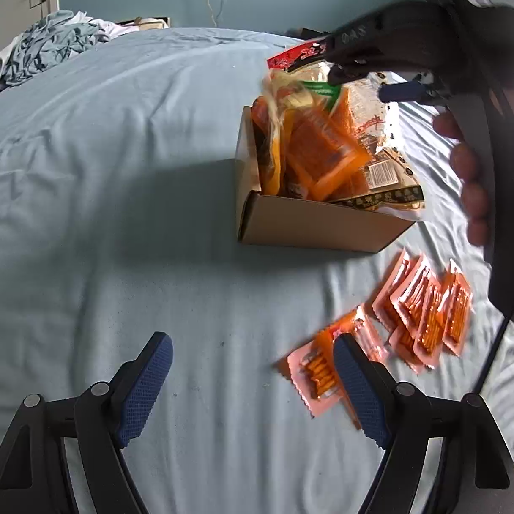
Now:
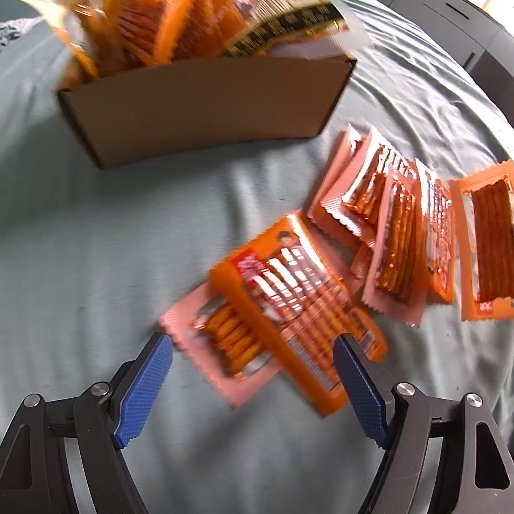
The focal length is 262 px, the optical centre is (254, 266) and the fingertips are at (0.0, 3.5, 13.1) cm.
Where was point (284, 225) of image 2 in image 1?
[356, 312]
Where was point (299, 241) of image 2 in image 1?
[362, 324]
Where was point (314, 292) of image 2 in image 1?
[367, 354]
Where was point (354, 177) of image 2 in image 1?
[407, 286]
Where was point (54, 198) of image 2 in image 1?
[196, 250]
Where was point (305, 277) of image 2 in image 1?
[363, 345]
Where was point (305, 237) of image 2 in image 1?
[365, 321]
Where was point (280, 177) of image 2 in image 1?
[354, 279]
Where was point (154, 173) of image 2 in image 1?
[278, 258]
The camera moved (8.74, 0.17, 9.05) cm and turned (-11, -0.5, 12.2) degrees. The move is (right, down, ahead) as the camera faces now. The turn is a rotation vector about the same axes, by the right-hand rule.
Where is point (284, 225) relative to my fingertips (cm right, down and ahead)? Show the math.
In image 1: (356, 312)
Lens distortion: too large to triangulate
Depth by eye ≈ 15.1 cm
Right of the camera = (x - centre x) · depth / focal length = (284 - 254) · 15.1 / 262 = 1.7 cm
Down from the camera = (y - centre y) · depth / focal length = (225 - 266) · 15.1 / 262 = -2.4 cm
From the fingertips = (right, down, depth) - fingertips = (1.7, -2.4, 15.1) - (0.0, 3.5, 13.1) = (1.7, -5.9, 2.0) cm
Between the fingers? no
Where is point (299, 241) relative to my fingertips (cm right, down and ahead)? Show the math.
In image 1: (362, 324)
Lens distortion: too large to triangulate
Depth by eye ≈ 14.9 cm
Right of the camera = (x - centre x) · depth / focal length = (299 - 254) · 14.9 / 262 = 2.6 cm
Down from the camera = (y - centre y) · depth / focal length = (241 - 266) · 14.9 / 262 = -1.4 cm
From the fingertips = (right, down, depth) - fingertips = (2.6, -1.4, 14.9) - (0.0, 3.5, 13.1) = (2.6, -4.9, 1.8) cm
Between the fingers? no
